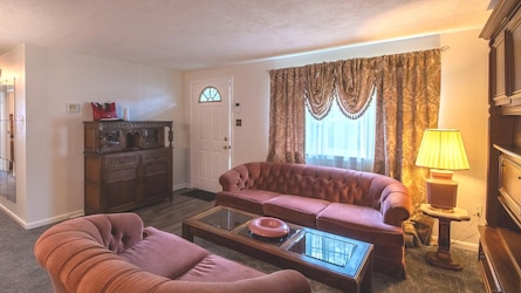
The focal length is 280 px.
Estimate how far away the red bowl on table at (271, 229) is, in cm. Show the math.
Endpoints: (248, 226), (290, 229)
True size ≈ 36.8 cm
Size in the image = √((290 - 248)² + (229 - 226)²) = 42 px
Distance = focal length × true size / size in the image = 280 × 36.8 / 42 = 245.3 cm
